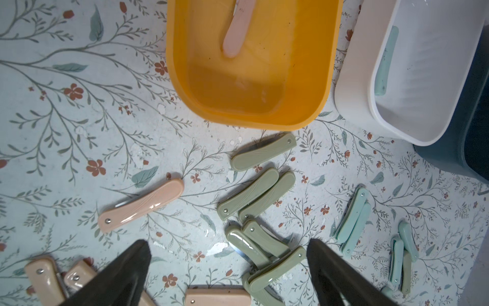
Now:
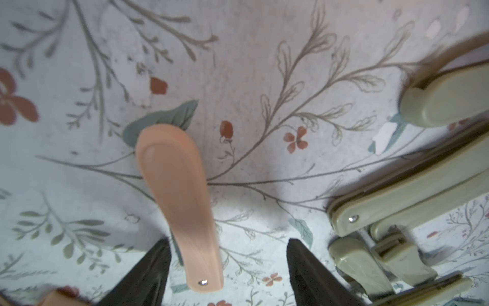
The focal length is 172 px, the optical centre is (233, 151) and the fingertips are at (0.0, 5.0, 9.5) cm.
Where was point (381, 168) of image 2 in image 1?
[235, 188]
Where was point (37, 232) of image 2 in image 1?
[87, 221]
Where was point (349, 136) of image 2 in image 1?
[216, 176]
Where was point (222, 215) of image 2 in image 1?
[169, 213]
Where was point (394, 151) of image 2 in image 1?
[237, 181]
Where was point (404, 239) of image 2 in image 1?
[252, 220]
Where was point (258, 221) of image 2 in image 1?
[185, 216]
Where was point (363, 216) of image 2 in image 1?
[229, 209]
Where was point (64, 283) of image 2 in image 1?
[88, 255]
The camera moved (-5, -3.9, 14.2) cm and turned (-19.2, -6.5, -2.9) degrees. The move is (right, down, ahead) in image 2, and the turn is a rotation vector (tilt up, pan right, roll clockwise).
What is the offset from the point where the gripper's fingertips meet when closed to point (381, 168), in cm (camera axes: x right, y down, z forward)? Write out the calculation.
Same point in image 1: (235, 188)
Lens distortion: small
With the camera's turn undone = (235, 188) rotated by (19.2, 6.5, 2.9) degrees = (254, 130)
Parallax in x = 254 − 381 = -127 px
Pixels from centre = 254 − 233 = 21 px
Depth = (focal length × move right − pixels from centre × move ahead) / parallax = (172 × (-5) − 21 × 14.2) / (-127) = (-860 − 298.2) / (-127) = -1158.2 / (-127) = 9.1 cm
Right of the camera ≈ 8.0 cm
Down from the camera ≈ 0.8 cm
Offset = (right, down, depth) − fingertips = (8.0, 0.8, 9.1) − (0.0, 5.0, 9.5) = (8.0, -4.2, -0.4) cm
Would closing now pinch that exact spot? no
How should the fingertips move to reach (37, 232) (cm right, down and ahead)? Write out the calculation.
Same point in image 1: (87, 221)
Lens distortion: small
With the camera's turn undone = (87, 221) rotated by (19.2, 6.5, 2.9) degrees = (124, 151)
Parallax in x = 124 − 37 = 87 px
Pixels from centre = 124 − 233 = -109 px
Depth = (focal length × move right − pixels from centre × move ahead) / parallax = (172 × (-5) − (-109) × 14.2) / 87 = (-860 − (-1547.8)) / 87 = 687.8 / 87 = 7.9 cm
Right of the camera ≈ -9.1 cm
Down from the camera ≈ 3.5 cm
Offset = (right, down, depth) − fingertips = (-9.1, 3.5, 7.9) − (0.0, 5.0, 9.5) = (-9.1, -1.5, -1.6) cm
Would closing now pinch that exact spot? no
